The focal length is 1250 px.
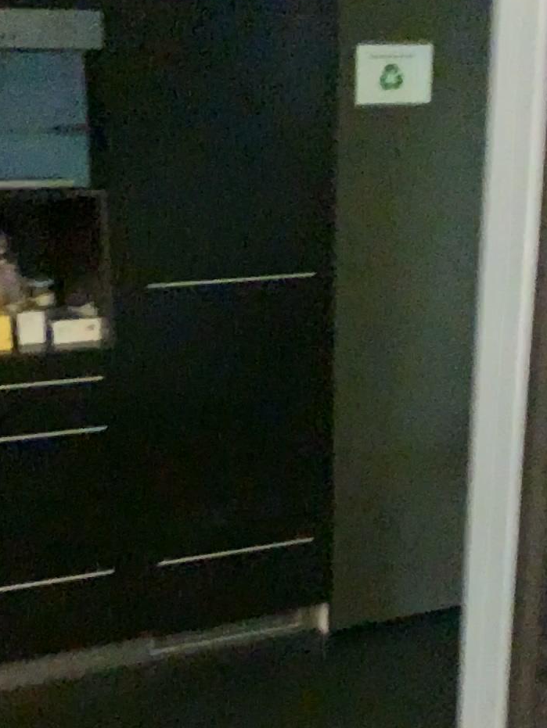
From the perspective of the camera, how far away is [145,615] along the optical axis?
327 centimetres

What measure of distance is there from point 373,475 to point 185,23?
128cm

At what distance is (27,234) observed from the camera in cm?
345

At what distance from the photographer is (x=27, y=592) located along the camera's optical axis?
10.3 ft

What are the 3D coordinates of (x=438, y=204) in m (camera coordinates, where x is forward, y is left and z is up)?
(3.38, -0.44, 0.42)

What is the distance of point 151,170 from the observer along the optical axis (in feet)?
9.98

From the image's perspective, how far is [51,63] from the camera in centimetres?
291

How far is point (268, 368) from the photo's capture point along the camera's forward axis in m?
3.27

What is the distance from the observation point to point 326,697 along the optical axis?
3.18m

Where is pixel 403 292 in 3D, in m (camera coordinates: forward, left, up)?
(3.39, -0.35, 0.19)

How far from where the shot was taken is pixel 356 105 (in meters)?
3.22

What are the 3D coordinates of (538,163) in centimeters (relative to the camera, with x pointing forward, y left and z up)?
(37, -8, 6)

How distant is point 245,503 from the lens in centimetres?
332
